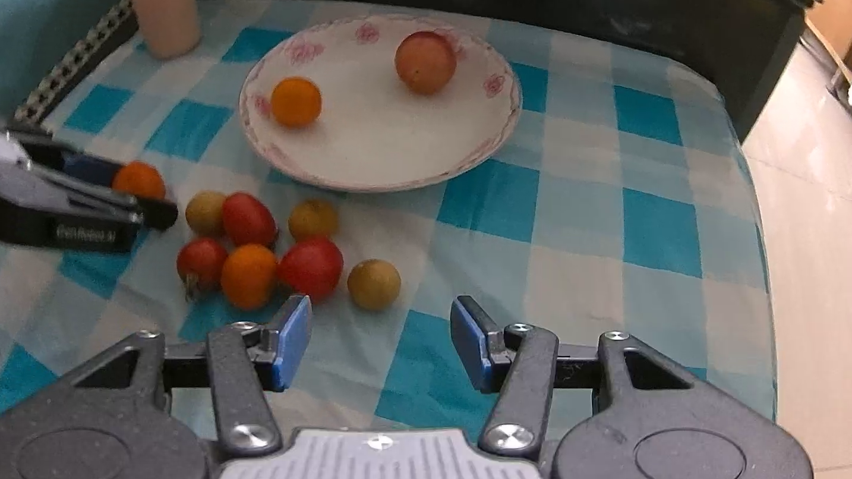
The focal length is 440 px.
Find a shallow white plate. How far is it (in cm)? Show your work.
Location: (378, 136)
Edges: (242, 124), (518, 83)
Apparent span = √((518 - 242)² + (124 - 83)²) = 279 px
Physical span ≈ 17.6 cm
Depth = focal length × physical span / apparent span = 440 × 17.6 / 279 = 27.8 cm
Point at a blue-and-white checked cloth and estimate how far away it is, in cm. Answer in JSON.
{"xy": [615, 211], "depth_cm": 24.3}
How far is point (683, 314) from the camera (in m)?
0.20
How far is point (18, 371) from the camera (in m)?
0.19
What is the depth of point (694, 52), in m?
0.30
